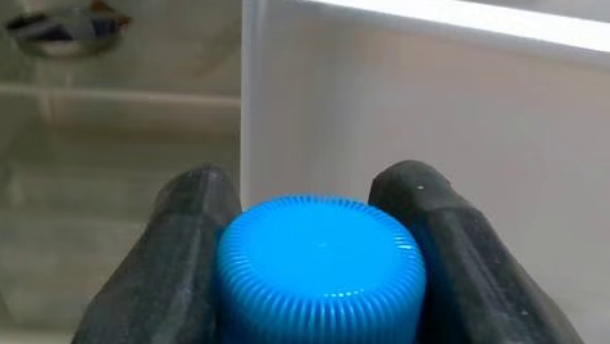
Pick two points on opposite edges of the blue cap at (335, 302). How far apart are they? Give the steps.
Actual size ≈ 2.6 cm
Opposite edges: (219, 302), (420, 302)
Size in the image = 420 - 219 = 201 px
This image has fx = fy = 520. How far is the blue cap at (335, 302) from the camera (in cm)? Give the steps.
Depth = focal length · actual size / size in the image = 520 · 2.6 / 201 = 6.7 cm
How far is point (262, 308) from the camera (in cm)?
6.5
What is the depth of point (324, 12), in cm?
27.9
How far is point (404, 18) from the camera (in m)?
0.26
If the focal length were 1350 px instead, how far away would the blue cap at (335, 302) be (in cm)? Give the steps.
Depth = focal length · actual size / size in the image = 1350 · 2.6 / 201 = 17.5 cm
